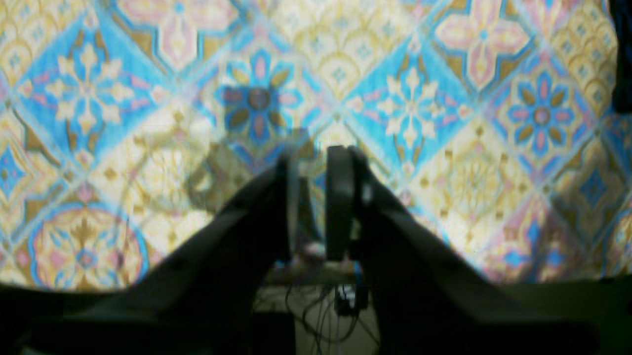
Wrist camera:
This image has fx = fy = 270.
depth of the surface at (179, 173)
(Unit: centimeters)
I'd say 20.4 cm.
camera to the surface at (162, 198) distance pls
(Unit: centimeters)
20.4 cm or so.
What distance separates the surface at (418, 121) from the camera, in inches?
Looks like 8.8 in.
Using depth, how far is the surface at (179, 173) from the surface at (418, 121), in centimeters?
~19.6 cm
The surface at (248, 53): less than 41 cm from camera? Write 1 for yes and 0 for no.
1
